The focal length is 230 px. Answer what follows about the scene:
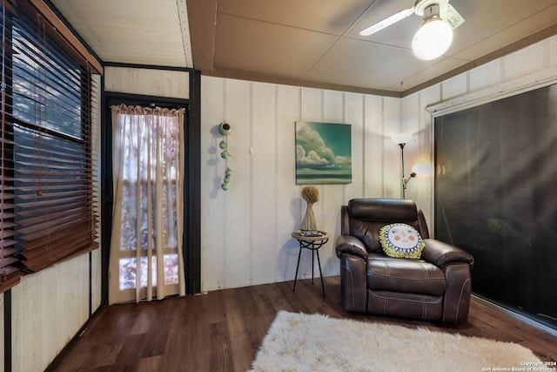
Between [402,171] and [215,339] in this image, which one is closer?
[215,339]

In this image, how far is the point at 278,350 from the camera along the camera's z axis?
151 centimetres

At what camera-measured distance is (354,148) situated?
2.94 m

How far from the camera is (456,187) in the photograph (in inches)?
97.1

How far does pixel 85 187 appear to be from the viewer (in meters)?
1.80

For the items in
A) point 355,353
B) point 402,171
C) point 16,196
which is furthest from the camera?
point 402,171

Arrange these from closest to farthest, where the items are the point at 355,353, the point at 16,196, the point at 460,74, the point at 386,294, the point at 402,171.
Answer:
the point at 16,196 → the point at 355,353 → the point at 386,294 → the point at 460,74 → the point at 402,171

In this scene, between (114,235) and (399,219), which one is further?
(399,219)

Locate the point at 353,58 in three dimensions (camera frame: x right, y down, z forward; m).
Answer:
(0.74, -1.26, 2.25)

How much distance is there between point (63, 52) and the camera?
4.98 feet

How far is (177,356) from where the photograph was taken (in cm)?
149

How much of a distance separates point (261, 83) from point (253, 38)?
65cm

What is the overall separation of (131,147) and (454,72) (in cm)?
341

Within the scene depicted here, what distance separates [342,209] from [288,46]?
70.2 inches

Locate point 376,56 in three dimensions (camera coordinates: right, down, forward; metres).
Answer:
(0.95, -1.25, 2.20)

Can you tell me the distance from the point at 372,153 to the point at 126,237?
9.67 feet

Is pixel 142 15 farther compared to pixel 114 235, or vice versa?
pixel 114 235

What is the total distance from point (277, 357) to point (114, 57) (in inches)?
108

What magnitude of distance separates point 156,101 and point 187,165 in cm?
68

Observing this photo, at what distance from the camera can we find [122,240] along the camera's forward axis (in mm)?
2125

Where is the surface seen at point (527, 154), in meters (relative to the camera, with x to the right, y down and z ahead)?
(2.09, -0.26, 1.91)

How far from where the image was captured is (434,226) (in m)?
2.74

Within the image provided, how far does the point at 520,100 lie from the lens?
6.40 feet
